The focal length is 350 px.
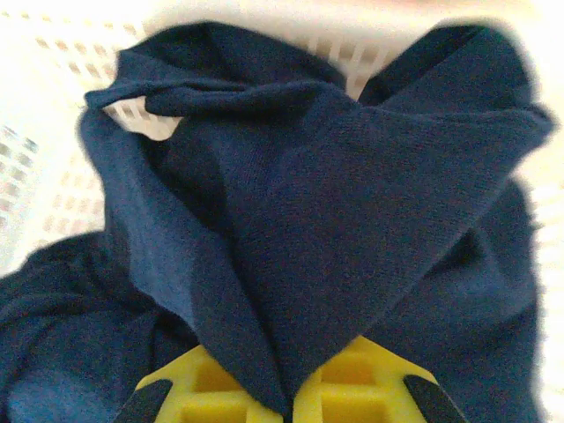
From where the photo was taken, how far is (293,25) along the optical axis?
149mm

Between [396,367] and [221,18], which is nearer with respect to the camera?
[396,367]

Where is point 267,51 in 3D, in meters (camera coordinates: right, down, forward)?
(-0.007, -0.071, 0.153)

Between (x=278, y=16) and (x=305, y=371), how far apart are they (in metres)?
0.140

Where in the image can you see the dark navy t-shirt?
(352,220)

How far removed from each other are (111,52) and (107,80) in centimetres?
2.6

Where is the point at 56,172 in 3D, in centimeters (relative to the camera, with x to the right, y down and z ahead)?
(-15.4, -2.6, 23.4)

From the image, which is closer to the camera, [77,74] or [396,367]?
[396,367]

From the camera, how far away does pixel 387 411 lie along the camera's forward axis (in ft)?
0.187

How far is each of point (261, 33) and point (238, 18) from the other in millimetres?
11

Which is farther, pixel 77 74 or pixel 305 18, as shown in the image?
pixel 77 74

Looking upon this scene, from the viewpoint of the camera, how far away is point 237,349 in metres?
0.066

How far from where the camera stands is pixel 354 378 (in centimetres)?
7.2

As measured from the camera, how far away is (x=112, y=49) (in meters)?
0.166

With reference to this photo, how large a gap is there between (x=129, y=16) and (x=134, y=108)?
0.071m

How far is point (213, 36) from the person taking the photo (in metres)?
0.154

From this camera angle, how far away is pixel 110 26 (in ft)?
0.503

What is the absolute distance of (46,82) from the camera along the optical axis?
8.02 inches
